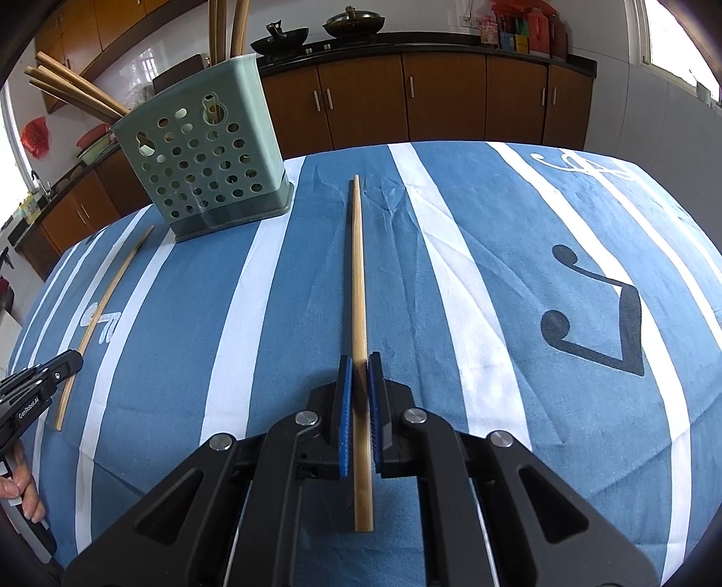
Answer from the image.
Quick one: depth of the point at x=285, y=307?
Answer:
167 mm
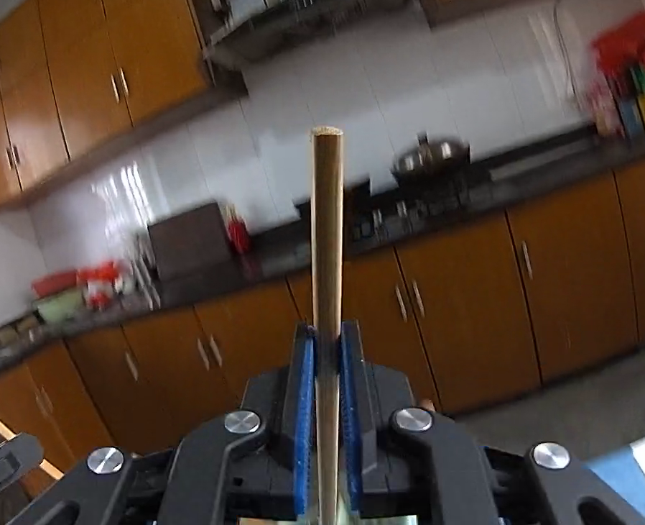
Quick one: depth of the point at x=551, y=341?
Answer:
1429 mm
